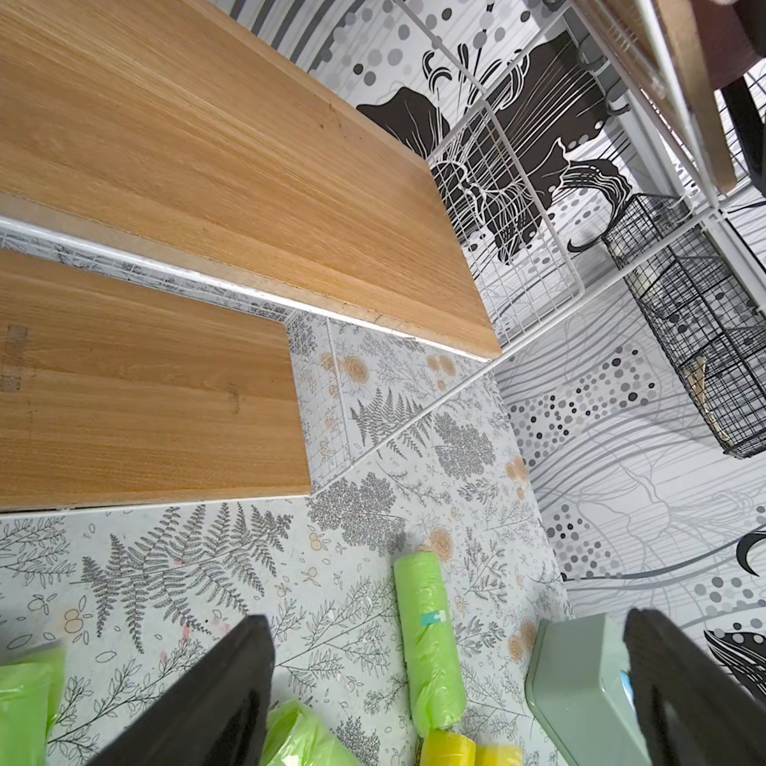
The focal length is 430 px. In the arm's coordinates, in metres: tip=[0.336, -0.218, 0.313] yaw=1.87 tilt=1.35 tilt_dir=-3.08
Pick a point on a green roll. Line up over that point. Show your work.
Green roll: at (431, 652)
Going straight down, the gripper lands at: (62, 757)
Gap right in the picture ≈ 0.248 m
Gap up in the picture ≈ 0.088 m
Picture right, in the arm's axes = (cos(yaw), sin(yaw)) = (cos(1.87), sin(1.87)) = (-0.295, 0.956)
Picture up, in the arm's axes = (-sin(yaw), cos(yaw)) = (-0.956, -0.295)
Move = gap right · picture right + gap up · picture up = 0.248 · (-0.295, 0.956) + 0.088 · (-0.956, -0.295) = (-0.157, 0.211) m
New position = tip + move = (0.336, -0.218) + (-0.157, 0.211) = (0.179, -0.007) m
Length of the move = √((-0.157)² + 0.211²) = 0.263 m
Lined up before moving (within 0.02 m)? 0.263 ≥ 0.02, so no
